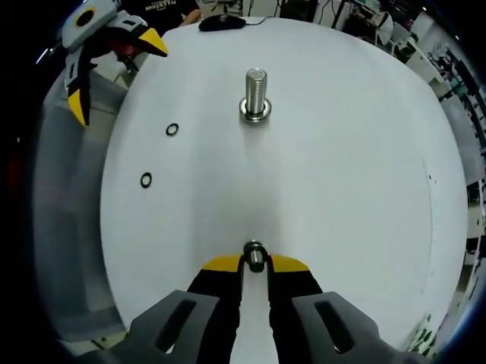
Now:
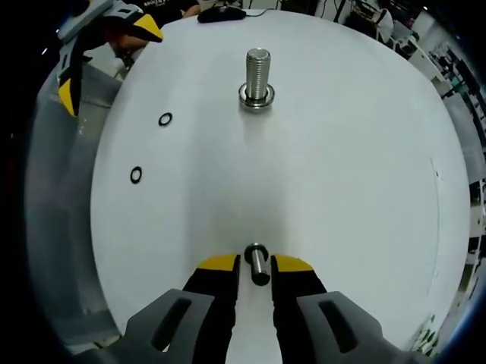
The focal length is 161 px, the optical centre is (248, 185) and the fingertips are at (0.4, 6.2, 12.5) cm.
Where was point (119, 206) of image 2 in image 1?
[129, 209]
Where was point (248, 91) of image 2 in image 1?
[248, 106]
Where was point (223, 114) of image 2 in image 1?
[224, 126]
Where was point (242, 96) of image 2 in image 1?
[242, 110]
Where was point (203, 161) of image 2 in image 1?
[207, 169]
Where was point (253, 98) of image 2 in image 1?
[252, 112]
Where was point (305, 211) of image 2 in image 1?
[299, 214]
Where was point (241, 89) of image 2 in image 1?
[241, 103]
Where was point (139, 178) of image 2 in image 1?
[149, 183]
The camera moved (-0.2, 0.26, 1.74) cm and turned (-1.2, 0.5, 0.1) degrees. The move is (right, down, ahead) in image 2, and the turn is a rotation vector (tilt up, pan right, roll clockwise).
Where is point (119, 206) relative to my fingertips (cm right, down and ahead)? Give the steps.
In image 1: (129, 209)
Lens distortion: too large to triangulate
Depth by eye ≈ 13.6 cm
Right of the camera ≈ -14.3 cm
Down from the camera ≈ 2.3 cm
From the fingertips = (right, down, depth) - fingertips = (-14.3, 2.3, 13.6) - (0.4, 6.2, 12.5) = (-14.7, -3.9, 1.1) cm
Is that point where the fingertips would close? no
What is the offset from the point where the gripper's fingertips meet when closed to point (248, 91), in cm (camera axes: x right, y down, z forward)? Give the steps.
In image 1: (248, 106)
Lens distortion: too large to triangulate
Depth by eye ≈ 13.2 cm
Right of the camera ≈ 0.0 cm
Down from the camera ≈ -8.8 cm
From the fingertips = (right, down, depth) - fingertips = (0.0, -8.8, 13.2) - (0.4, 6.2, 12.5) = (-0.4, -15.0, 0.7) cm
Is that point where the fingertips would close? no
